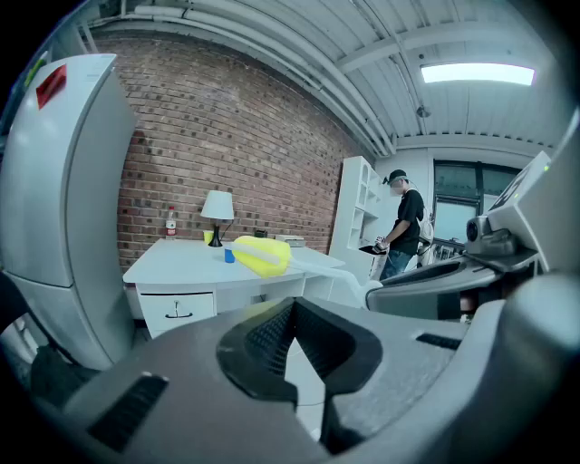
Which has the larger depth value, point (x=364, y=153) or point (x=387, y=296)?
point (x=364, y=153)
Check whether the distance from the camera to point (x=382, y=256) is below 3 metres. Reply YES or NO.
YES
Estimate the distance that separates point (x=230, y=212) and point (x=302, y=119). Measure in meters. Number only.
1.27
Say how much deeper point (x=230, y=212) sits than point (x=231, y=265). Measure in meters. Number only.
0.22
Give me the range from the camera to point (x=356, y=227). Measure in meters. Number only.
1.64
